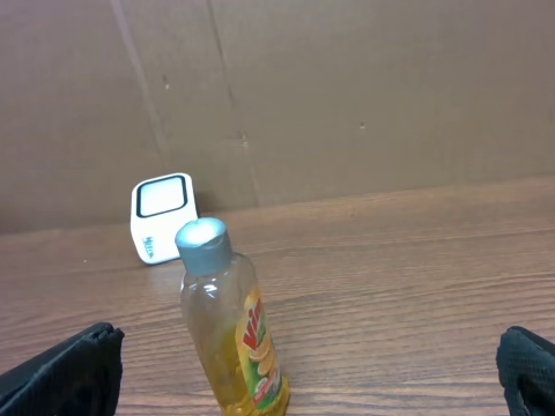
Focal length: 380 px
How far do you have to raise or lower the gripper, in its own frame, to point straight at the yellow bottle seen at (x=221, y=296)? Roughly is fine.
Down 7 centimetres.
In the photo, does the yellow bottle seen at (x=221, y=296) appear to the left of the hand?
Yes.
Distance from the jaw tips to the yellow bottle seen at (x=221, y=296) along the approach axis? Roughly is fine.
About 11 centimetres.
